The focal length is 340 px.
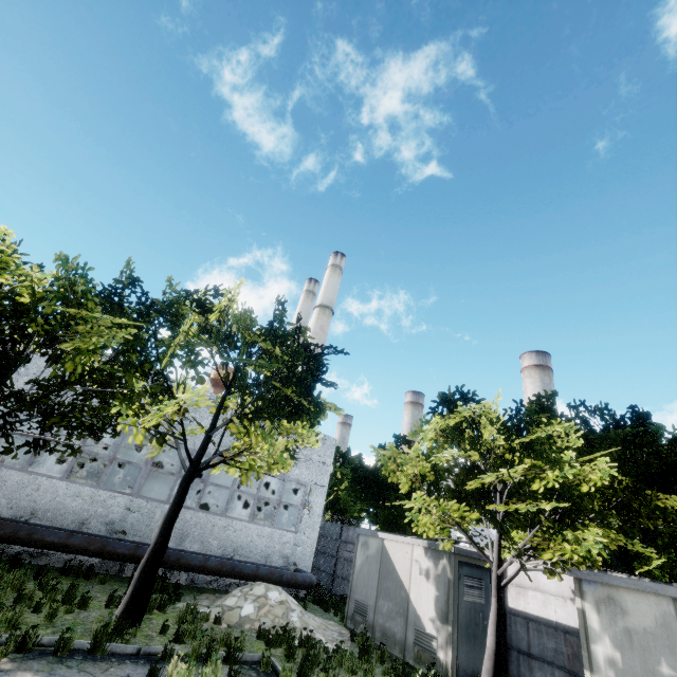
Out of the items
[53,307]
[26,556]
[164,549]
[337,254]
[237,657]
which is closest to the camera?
[53,307]

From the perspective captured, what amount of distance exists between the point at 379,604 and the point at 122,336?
12.7 meters

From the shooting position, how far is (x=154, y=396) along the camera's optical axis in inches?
419

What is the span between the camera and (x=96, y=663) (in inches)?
259

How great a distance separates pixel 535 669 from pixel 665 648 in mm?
6525

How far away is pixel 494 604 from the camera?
8.63 m

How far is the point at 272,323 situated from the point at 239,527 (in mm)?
10937

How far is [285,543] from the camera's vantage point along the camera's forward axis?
1697 cm

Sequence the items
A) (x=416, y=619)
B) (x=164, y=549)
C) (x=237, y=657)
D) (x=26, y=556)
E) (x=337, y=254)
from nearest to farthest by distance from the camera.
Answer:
(x=237, y=657), (x=164, y=549), (x=416, y=619), (x=26, y=556), (x=337, y=254)

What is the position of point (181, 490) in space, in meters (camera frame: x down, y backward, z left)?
(4.62, -10.30, 4.78)

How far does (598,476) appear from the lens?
7.87 meters

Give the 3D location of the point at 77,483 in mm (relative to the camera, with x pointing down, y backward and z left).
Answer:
(5858, -13633, 10502)

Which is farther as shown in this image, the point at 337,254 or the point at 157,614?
the point at 337,254

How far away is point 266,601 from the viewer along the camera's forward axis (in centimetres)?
1154

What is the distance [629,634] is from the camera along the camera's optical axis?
6.89m

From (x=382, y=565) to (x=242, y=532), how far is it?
6967 millimetres

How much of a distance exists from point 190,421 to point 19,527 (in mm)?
6731

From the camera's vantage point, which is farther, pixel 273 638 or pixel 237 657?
pixel 273 638

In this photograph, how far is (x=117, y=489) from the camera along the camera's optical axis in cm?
1511

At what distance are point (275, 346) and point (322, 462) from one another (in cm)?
1094

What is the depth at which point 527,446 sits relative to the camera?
8.62m

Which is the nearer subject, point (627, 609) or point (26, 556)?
point (627, 609)

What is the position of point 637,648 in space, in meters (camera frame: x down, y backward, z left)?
(6.17, -6.73, -5.94)
